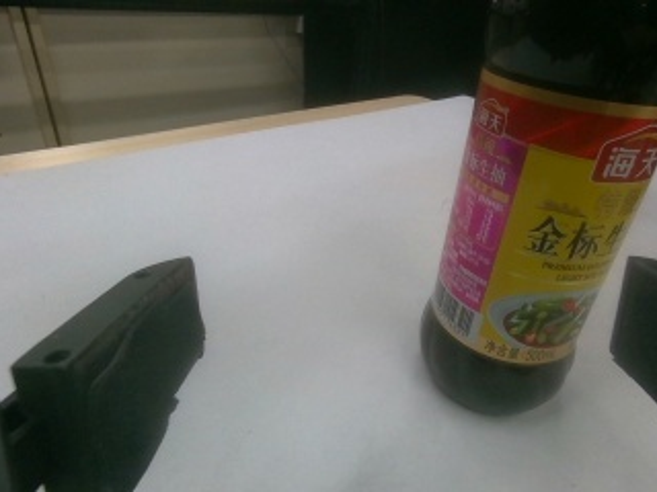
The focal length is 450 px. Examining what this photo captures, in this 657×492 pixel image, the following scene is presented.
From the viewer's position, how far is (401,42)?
1344 millimetres

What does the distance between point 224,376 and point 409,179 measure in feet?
0.86

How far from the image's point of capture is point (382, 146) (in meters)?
0.47

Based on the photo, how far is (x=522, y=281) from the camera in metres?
0.14

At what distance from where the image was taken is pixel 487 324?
0.15 metres

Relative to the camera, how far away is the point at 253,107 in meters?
1.78

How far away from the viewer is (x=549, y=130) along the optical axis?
0.12 m

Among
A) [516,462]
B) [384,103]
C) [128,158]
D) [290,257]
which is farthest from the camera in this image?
[384,103]

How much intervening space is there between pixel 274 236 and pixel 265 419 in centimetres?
14.3

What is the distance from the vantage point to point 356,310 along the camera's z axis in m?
0.24

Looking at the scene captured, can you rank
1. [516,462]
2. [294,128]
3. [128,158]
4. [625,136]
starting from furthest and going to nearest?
[294,128] > [128,158] > [516,462] > [625,136]

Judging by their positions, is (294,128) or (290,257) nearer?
(290,257)

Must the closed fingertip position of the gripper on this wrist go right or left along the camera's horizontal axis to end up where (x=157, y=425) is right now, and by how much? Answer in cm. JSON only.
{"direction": "left", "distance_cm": 4.7}

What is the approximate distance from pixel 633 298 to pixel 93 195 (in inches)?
13.51

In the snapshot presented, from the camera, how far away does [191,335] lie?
0.293 ft

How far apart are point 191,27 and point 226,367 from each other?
1.52 metres

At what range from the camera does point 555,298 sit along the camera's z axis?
0.463 ft

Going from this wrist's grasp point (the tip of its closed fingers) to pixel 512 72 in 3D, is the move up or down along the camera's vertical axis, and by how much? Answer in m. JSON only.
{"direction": "up", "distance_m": 0.057}

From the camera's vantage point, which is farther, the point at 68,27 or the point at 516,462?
the point at 68,27

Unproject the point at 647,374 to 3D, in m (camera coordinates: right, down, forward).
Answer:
(0.059, 0.024, 0.077)

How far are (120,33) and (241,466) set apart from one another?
1.49 m

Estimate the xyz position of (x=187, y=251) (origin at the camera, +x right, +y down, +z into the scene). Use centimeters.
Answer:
(-8.5, 0.3, 27.9)

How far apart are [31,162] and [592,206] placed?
0.46 meters

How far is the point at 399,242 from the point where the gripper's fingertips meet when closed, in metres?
0.19

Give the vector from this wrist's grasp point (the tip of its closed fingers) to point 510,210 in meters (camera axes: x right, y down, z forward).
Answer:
(0.038, -0.019, 0.021)

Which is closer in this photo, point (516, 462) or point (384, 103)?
point (516, 462)

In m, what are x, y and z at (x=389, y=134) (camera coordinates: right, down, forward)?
(0.070, -0.129, 0.509)
